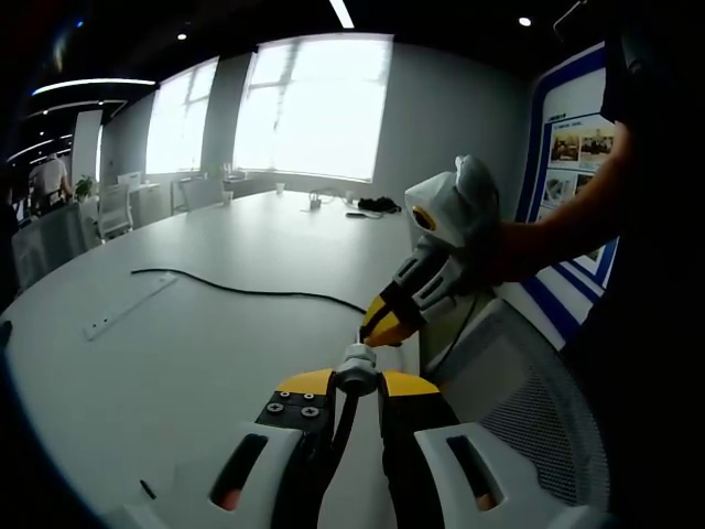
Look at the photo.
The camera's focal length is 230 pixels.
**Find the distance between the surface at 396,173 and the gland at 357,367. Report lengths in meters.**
2.404 m

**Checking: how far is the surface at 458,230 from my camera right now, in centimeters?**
17.9 cm

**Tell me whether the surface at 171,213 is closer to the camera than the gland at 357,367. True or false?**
false

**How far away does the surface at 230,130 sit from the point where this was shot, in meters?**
2.465 m

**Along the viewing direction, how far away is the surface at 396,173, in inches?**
88.5 in

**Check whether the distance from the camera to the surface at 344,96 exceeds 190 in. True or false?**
false

